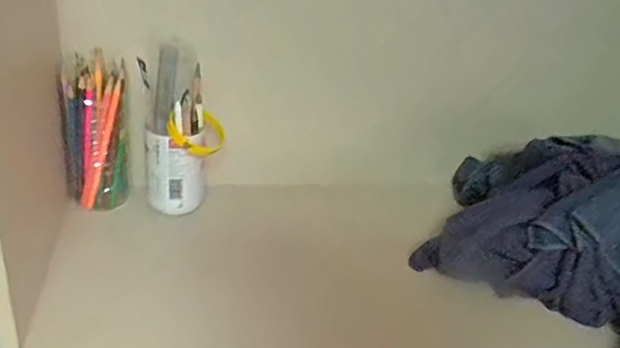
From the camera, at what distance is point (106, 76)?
0.609 meters

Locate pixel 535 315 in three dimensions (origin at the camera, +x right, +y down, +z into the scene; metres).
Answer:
(0.234, 0.146, 0.590)

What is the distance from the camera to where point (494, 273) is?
0.593 m

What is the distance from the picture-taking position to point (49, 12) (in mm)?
610

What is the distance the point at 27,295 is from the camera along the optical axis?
0.669m

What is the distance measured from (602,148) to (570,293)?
0.155 m

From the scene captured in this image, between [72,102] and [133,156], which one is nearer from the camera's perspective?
[72,102]

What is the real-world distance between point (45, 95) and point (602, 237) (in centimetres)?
60.1

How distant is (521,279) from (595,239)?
82mm

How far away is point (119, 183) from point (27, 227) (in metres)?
0.115

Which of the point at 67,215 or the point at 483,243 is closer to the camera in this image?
the point at 483,243

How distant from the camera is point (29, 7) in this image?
601mm

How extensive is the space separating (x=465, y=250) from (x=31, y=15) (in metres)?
0.523

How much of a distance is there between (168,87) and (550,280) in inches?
17.69

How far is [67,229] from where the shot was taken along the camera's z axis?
2.254 ft

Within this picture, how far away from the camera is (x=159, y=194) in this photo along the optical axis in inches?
25.32

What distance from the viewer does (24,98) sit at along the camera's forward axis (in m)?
0.631

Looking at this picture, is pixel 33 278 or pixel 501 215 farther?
pixel 33 278

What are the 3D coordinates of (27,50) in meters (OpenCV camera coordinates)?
(-0.306, -0.134, 0.616)

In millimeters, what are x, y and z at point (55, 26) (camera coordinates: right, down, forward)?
(-276, -161, 619)

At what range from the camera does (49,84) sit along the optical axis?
2.097ft
